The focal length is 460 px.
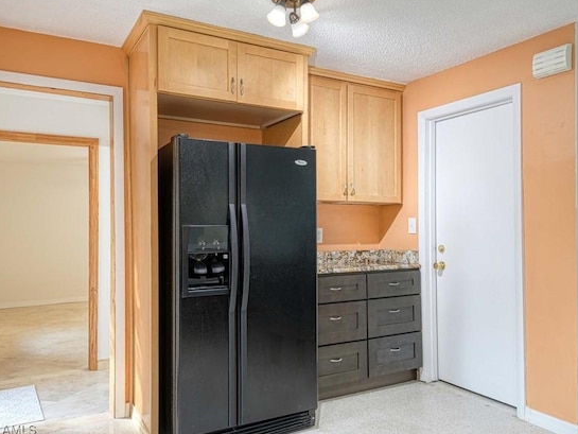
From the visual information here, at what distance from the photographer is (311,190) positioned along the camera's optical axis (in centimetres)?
275

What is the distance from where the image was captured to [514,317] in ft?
9.82

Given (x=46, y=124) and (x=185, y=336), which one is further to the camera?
(x=46, y=124)

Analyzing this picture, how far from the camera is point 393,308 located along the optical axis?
3.45 m

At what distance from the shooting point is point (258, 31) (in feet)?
8.99

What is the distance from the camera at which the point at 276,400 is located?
8.63ft

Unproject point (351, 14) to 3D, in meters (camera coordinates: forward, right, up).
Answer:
(2.51, 0.34, 1.10)

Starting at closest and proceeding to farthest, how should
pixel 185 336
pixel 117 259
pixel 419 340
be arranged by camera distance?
pixel 185 336 → pixel 117 259 → pixel 419 340

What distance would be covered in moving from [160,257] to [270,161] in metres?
0.84

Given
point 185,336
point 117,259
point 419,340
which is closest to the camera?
point 185,336

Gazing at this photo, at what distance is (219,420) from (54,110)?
2957 mm

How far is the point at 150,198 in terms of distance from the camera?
2.59m

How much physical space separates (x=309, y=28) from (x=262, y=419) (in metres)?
2.20

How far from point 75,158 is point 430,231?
5414 millimetres

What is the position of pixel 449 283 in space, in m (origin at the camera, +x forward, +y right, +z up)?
(3.50, 1.23, -0.51)

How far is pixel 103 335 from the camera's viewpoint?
4316mm

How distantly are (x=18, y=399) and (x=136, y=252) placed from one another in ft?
5.02

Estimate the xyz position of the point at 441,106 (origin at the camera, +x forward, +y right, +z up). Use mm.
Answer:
(3488, 1165, 841)

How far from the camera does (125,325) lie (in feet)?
9.75

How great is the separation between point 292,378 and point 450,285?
1.51 m

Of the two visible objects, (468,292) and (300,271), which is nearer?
(300,271)

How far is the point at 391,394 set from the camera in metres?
3.33
